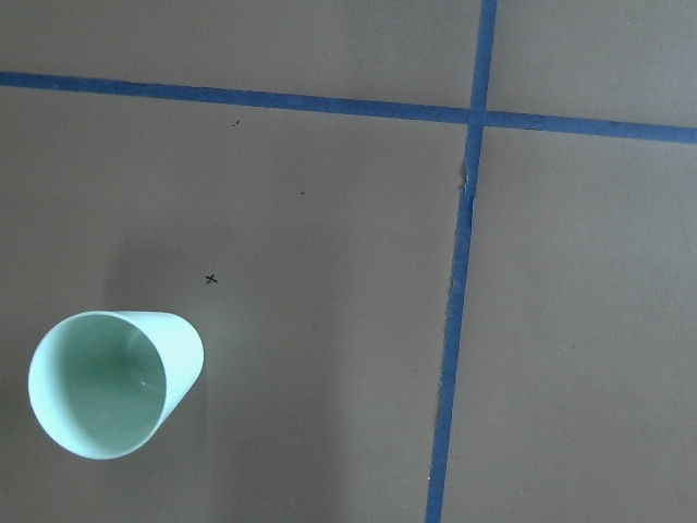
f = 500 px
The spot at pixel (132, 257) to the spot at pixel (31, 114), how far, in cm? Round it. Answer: 12 centimeters
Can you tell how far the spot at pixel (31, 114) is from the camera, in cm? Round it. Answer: 35 centimeters
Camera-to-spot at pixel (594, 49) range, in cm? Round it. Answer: 33 centimeters
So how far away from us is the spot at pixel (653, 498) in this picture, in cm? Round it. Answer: 33 centimeters
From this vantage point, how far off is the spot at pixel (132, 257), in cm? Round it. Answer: 34 centimeters
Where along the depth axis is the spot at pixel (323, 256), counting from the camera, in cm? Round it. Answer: 34 centimeters
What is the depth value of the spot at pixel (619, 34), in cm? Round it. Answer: 33 centimeters
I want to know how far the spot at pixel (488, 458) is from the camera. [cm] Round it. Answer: 33 centimeters
